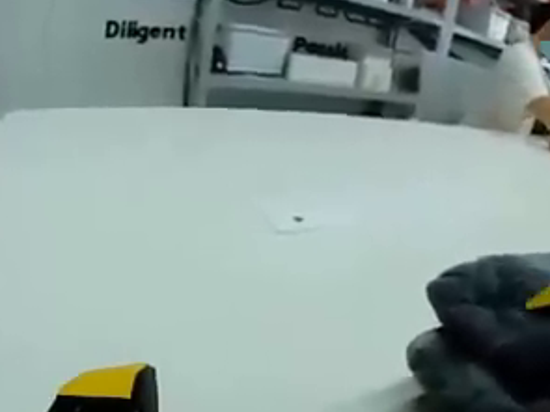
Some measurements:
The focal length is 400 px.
Determine whether the point at (304, 135) or the folded dark grey fluffy towel at (536, 349) is closer to the camera.
Answer:
folded dark grey fluffy towel at (536, 349)
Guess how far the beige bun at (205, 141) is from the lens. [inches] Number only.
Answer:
No beige bun visible
Locate the white table with one point.
Answer:
(209, 291)
